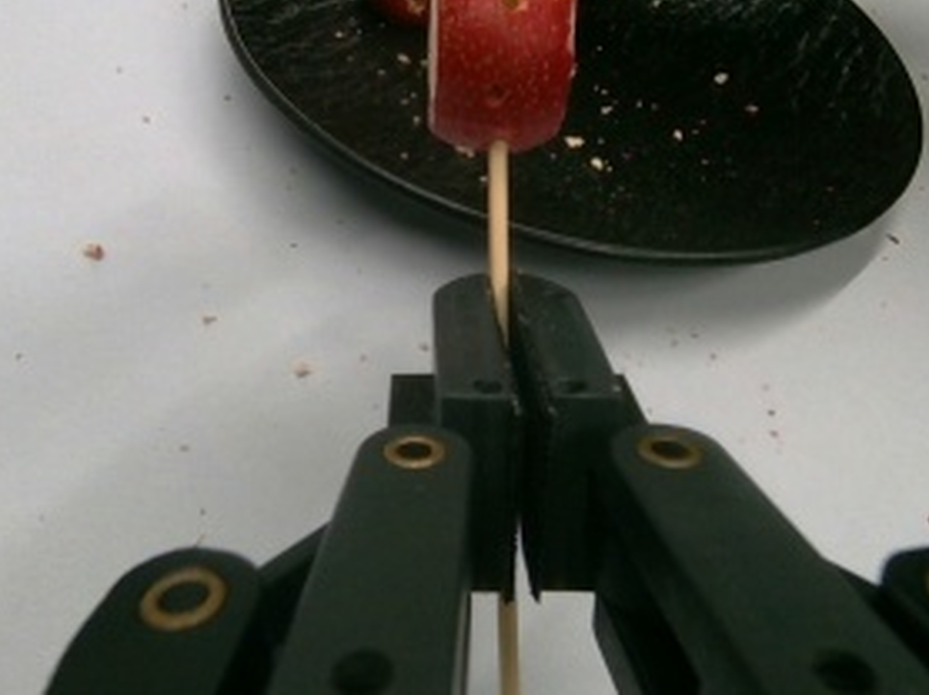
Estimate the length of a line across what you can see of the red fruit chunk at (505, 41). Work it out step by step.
Actual size ≈ 1.9 cm
Endpoints: (432, 41), (573, 41)
Apparent size = 573 - 432 = 141 px
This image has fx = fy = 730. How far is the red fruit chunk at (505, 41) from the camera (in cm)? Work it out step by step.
Distance = focal length × actual size / apparent size = 730 × 1.9 / 141 = 9.8 cm
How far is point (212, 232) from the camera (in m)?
0.172
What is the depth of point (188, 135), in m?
0.192
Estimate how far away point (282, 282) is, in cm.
16.5
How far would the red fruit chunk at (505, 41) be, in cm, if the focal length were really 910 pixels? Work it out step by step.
Distance = focal length × actual size / apparent size = 910 × 1.9 / 141 = 12.3 cm
